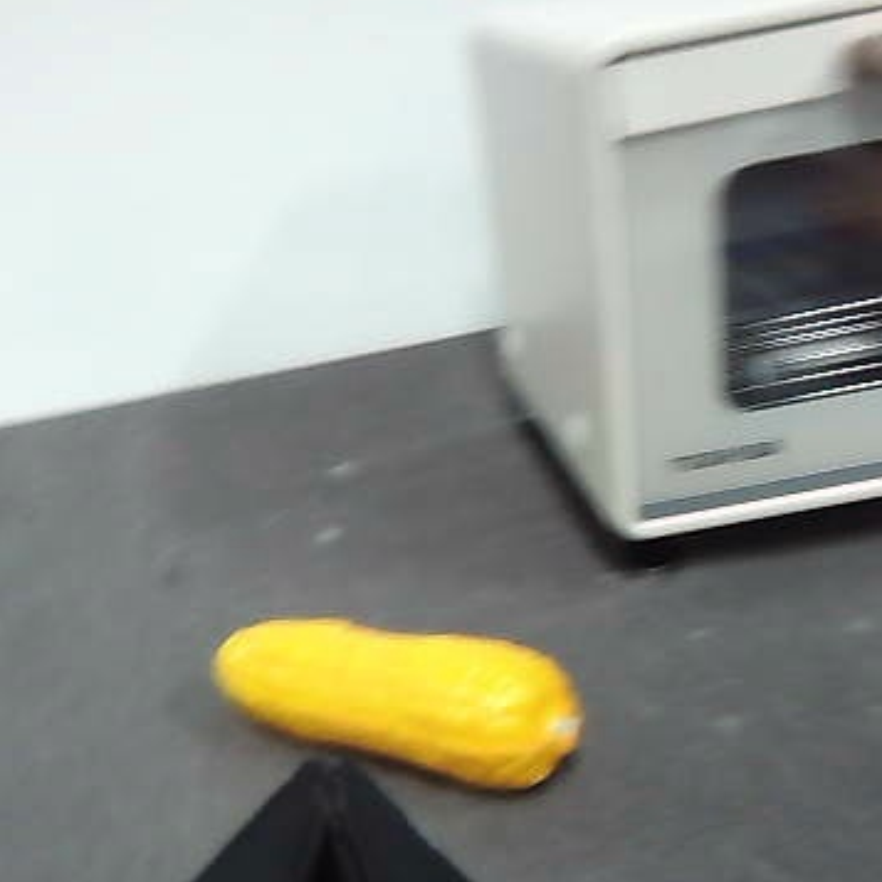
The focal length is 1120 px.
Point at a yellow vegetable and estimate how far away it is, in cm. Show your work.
Position in the image: (399, 702)
Opposite edges: (380, 757), (414, 633)
Size in the image = √((414 - 380)² + (757 - 633)²) = 129 px
Actual size ≈ 4.2 cm
Distance from the camera = focal length · actual size / size in the image = 1120 · 4.2 / 129 = 36.5 cm
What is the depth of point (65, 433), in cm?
72.5
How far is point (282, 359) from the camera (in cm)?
77.2
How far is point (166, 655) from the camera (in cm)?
46.5
